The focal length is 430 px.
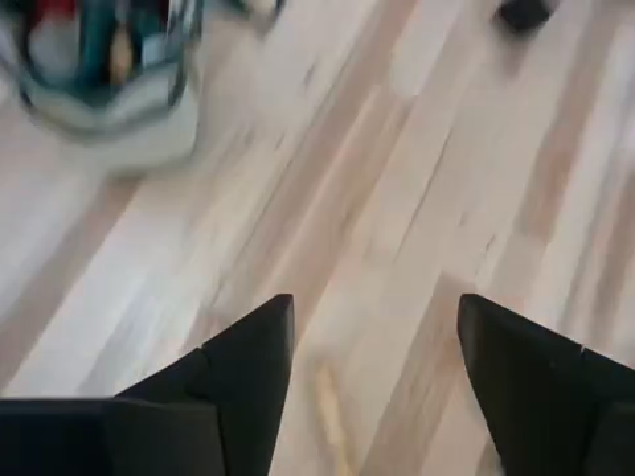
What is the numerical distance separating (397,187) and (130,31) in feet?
0.911

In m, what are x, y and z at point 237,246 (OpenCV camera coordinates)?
(-0.073, 0.008, 0.402)

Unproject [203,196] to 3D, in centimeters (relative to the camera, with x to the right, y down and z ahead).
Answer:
(-10.7, -3.9, 40.9)

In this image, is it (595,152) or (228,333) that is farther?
(595,152)

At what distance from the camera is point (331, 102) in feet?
1.541

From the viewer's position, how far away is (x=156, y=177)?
40.5 cm

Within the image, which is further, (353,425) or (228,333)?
(353,425)

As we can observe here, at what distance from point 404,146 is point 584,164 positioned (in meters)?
0.230

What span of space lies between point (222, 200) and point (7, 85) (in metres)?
0.217

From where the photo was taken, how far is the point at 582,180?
498 millimetres

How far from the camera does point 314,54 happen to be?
1.589 ft

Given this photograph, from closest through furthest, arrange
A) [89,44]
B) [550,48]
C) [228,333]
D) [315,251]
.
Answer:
[228,333] → [89,44] → [315,251] → [550,48]

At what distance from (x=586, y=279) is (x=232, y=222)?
39.5 centimetres

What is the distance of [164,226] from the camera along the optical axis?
0.394 m

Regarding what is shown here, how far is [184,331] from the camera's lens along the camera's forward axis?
37.0cm

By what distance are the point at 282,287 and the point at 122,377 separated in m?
0.150

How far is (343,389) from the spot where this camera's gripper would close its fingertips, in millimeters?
298

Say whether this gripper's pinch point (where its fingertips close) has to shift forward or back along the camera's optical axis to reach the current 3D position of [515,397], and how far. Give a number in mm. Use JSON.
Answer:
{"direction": "back", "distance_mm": 32}

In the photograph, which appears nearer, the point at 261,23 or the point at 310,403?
the point at 310,403

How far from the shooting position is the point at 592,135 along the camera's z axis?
0.515 m

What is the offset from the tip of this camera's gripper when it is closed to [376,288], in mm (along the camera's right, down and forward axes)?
(42, 29, 309)

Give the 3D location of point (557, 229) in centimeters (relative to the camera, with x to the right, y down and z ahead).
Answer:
(27.7, -1.0, 47.9)

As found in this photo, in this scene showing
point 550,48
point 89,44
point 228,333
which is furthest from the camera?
point 550,48

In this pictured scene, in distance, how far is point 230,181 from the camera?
1.376 ft

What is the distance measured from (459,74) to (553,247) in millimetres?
235

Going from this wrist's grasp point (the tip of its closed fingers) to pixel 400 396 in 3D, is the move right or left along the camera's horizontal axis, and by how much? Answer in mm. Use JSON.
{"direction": "right", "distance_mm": 61}

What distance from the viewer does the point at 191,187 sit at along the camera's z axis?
410mm
